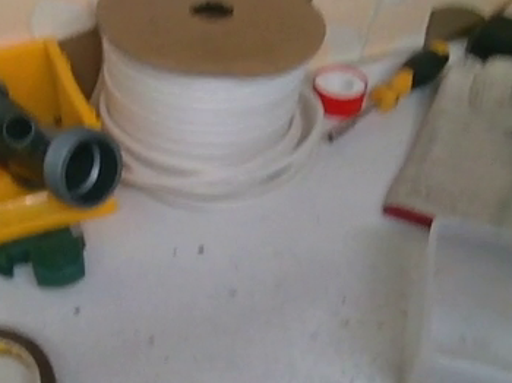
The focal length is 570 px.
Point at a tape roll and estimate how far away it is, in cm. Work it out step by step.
Location: (340, 86)
Endpoints: (316, 91), (366, 91)
Span in the image = 366 - 316 = 50 px
Actual span: about 4.7 cm
Depth = focal length * actual span / span in the image = 570 * 4.7 / 50 = 53.6 cm
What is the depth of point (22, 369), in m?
0.380
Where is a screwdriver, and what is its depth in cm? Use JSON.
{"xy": [424, 65], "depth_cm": 54.9}
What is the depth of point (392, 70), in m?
0.576
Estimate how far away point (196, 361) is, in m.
0.381
